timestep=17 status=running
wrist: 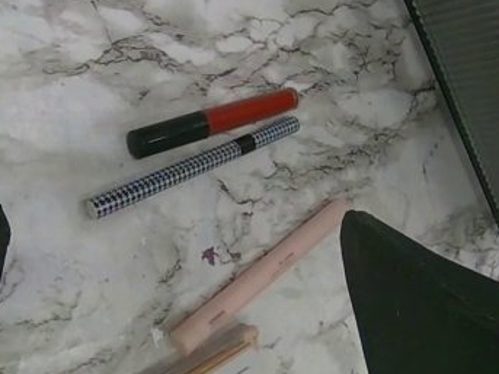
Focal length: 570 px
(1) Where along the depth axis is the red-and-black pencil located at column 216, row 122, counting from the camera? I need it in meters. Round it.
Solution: 0.27 m
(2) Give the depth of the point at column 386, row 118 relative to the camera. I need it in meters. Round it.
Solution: 0.38 m
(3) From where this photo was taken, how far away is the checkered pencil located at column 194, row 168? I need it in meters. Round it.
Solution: 0.27 m
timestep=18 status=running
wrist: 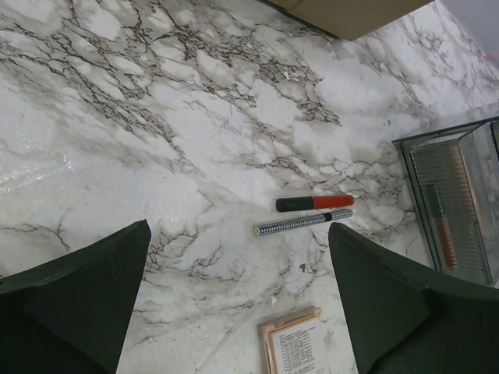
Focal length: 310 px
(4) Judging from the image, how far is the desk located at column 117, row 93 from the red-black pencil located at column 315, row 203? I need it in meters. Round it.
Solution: 0.20 m
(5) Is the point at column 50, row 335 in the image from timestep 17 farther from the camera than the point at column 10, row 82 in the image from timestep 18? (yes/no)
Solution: yes
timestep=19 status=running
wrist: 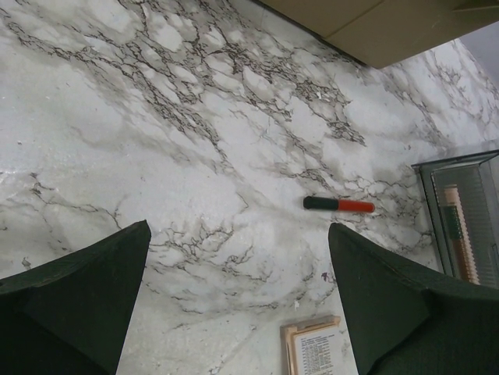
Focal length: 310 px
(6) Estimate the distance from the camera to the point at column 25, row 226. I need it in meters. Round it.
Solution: 0.18 m
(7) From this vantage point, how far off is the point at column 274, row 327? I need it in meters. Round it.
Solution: 0.28 m
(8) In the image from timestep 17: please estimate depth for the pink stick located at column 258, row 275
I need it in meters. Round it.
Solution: 0.30 m
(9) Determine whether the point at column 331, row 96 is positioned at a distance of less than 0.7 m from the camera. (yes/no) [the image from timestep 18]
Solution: yes
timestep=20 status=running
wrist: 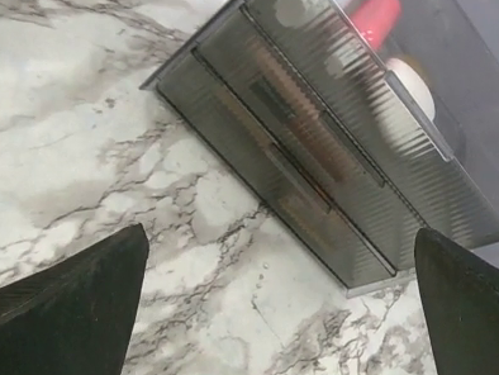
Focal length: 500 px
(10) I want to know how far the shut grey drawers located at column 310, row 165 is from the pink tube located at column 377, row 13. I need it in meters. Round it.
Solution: 0.13 m
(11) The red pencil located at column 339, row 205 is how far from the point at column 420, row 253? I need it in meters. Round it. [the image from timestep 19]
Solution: 0.19 m
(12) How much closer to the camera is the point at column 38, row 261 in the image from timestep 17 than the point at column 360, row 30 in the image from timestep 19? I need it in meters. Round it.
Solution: 0.09 m
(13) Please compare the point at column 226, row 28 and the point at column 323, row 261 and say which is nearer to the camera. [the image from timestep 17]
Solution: the point at column 226, row 28
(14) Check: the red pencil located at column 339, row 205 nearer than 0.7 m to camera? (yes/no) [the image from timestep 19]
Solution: yes
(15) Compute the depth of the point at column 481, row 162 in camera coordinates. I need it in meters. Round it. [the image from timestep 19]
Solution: 0.32 m
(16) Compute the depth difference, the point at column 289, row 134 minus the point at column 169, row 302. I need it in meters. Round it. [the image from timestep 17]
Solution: 0.06 m
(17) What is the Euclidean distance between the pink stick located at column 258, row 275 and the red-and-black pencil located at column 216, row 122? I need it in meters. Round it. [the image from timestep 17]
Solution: 0.08 m
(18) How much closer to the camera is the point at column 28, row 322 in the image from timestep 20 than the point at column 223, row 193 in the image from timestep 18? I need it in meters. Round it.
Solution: 0.17 m
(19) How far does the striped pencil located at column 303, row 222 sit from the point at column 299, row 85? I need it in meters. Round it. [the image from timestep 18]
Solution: 0.15 m
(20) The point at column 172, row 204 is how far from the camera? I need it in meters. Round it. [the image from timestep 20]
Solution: 0.36 m
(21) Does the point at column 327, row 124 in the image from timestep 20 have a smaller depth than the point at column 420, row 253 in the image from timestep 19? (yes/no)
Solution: yes
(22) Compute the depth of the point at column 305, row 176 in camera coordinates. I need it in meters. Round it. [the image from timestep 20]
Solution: 0.37 m
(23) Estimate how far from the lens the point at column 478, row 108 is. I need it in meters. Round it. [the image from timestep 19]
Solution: 0.60 m
